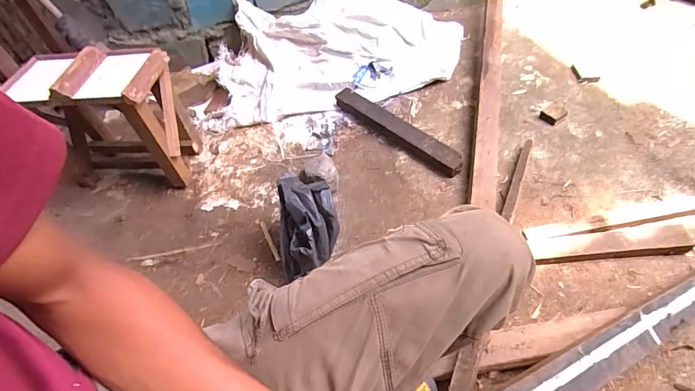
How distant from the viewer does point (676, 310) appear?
0.55 meters

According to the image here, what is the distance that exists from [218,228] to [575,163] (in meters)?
0.95

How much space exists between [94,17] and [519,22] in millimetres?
1613

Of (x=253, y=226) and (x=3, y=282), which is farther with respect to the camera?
(x=253, y=226)

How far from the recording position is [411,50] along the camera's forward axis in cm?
130.1

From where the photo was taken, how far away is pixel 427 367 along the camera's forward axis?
38.1 centimetres

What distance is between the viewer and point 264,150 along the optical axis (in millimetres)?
1211

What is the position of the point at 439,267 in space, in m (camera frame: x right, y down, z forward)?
(0.088, 0.069, 0.366)

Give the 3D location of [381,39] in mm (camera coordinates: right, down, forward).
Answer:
(117, -520, 1318)

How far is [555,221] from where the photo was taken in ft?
2.84

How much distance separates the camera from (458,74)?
131.7cm

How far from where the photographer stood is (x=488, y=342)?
0.68 meters

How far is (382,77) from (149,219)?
2.679 ft

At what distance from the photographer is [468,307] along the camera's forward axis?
0.37 m

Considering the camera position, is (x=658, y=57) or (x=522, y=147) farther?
(x=658, y=57)

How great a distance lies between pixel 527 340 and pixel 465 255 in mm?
405

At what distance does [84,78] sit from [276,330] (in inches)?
37.60

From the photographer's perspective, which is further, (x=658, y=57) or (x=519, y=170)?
(x=658, y=57)

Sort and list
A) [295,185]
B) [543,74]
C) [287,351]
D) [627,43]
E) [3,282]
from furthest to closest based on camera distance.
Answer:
[627,43], [543,74], [295,185], [287,351], [3,282]

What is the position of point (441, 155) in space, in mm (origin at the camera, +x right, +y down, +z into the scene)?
(249, -104, 1019)

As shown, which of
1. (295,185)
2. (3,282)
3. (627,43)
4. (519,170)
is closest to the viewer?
(3,282)

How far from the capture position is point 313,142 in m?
1.18

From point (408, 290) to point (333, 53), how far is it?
1.12 meters
